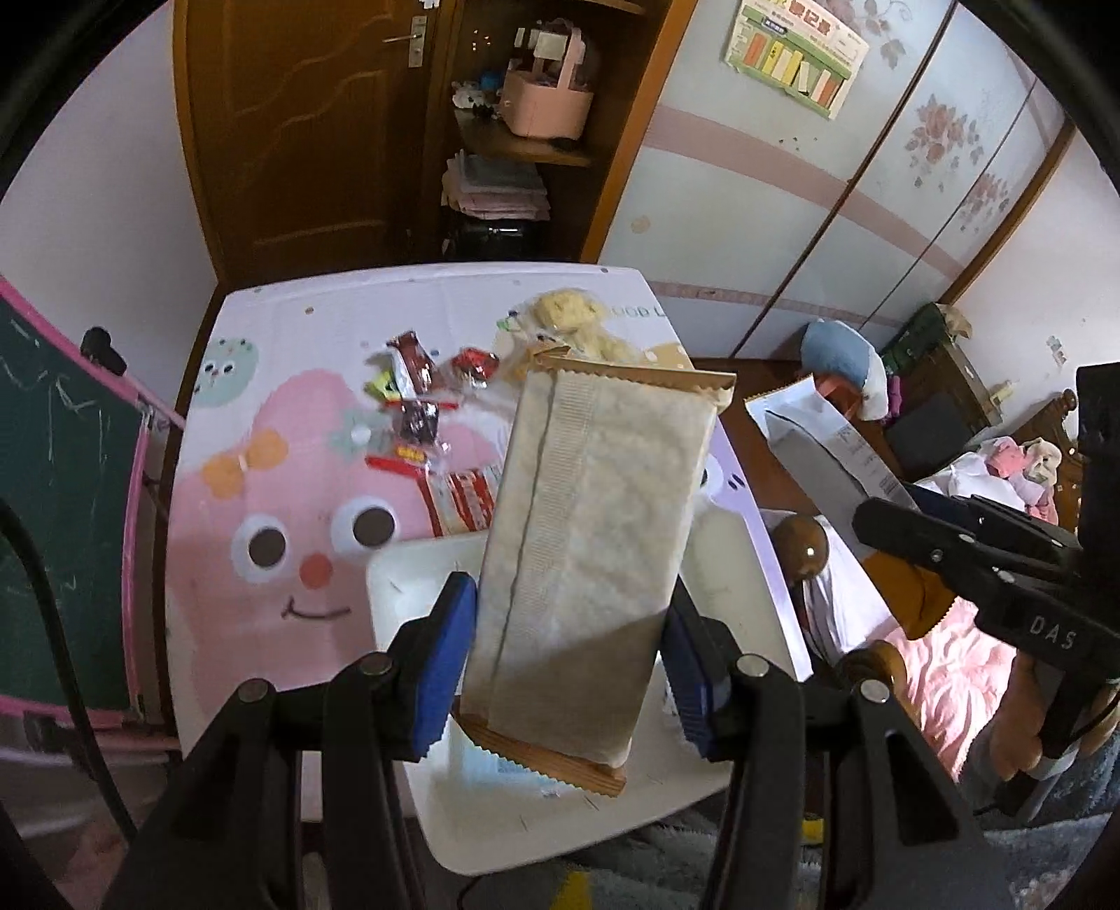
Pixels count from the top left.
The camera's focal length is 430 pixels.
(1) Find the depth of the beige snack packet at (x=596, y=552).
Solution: 106 millimeters
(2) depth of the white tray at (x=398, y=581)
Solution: 334 millimeters
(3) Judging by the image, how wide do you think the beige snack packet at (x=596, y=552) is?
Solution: 50 millimeters
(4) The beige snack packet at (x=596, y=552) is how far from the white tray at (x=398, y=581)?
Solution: 277 millimeters
